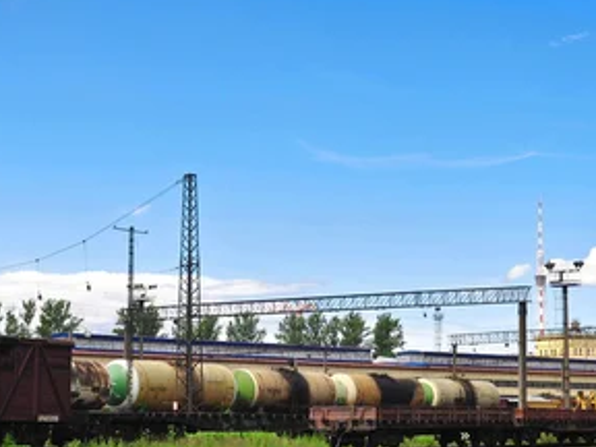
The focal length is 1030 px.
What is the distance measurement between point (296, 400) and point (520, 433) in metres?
11.4

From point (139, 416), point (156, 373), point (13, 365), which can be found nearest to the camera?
point (13, 365)

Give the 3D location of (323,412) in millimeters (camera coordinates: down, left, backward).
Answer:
(6090, -834, -33075)

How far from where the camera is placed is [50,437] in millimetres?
31507

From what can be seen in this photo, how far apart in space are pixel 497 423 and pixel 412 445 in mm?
3234

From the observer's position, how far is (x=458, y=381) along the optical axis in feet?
172

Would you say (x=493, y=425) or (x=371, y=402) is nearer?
(x=493, y=425)

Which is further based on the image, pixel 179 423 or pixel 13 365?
pixel 179 423

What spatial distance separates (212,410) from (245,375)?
7.76 ft

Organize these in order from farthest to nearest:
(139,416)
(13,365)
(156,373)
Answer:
(156,373), (139,416), (13,365)

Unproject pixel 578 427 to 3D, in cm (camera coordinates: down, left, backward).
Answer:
(851, -1171, -4282)

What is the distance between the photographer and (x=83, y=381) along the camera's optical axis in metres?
40.7

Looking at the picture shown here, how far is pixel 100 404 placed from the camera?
4123 cm

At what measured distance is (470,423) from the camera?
36374 mm

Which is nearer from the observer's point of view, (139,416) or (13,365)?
(13,365)

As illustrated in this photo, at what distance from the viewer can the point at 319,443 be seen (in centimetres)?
3812

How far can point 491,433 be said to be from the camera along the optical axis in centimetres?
3816

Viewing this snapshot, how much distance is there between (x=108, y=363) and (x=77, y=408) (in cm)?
390

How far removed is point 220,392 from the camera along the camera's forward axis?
45.2 metres

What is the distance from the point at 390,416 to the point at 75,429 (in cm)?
1000

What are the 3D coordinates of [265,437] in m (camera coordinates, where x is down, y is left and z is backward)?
(8.18, 1.22, -39.30)

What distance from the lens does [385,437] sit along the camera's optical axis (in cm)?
3310

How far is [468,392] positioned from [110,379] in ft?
63.5
